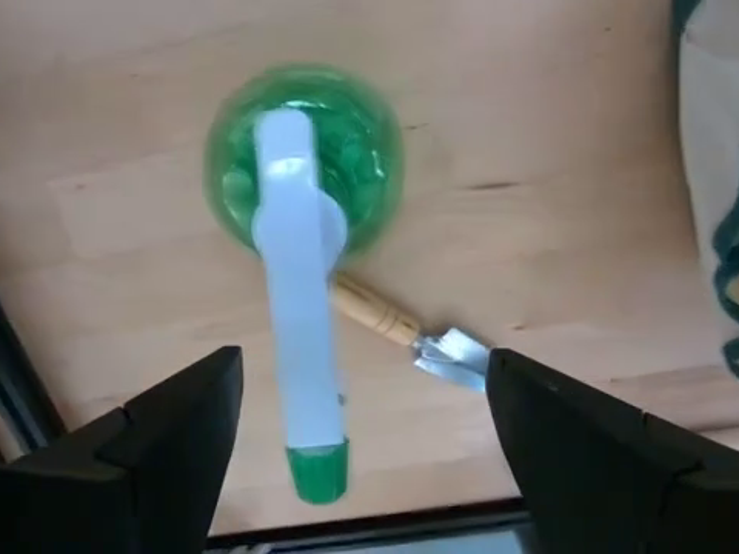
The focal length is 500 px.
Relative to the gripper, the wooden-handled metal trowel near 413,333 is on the right.
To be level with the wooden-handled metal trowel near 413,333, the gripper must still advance 166 millimeters.
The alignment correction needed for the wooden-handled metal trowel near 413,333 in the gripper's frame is 45 millimeters to the right and 72 millimeters down.
